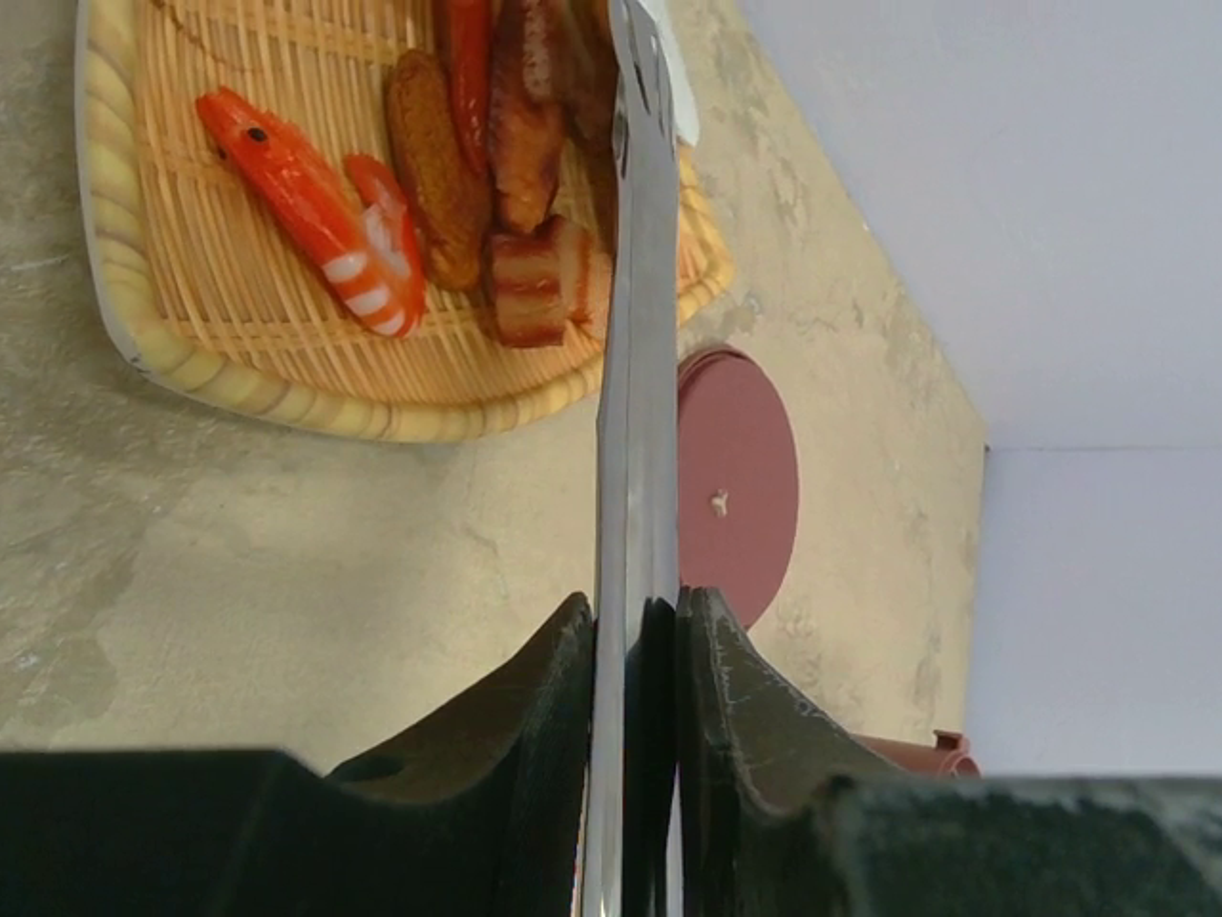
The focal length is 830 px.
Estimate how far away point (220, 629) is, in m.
0.204
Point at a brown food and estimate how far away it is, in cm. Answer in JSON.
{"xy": [445, 190], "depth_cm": 23.9}
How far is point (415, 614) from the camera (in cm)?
25.5
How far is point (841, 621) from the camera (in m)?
0.551
